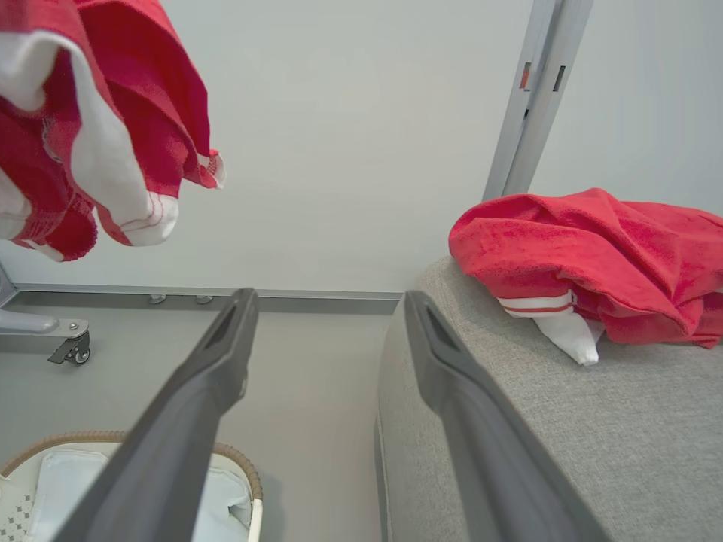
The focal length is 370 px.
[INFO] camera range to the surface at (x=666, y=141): 63.5 cm
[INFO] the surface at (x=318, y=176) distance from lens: 62.5 cm
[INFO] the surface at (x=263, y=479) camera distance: 51.2 cm
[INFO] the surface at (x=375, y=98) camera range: 56.5 cm
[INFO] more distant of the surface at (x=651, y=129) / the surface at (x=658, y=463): the surface at (x=651, y=129)
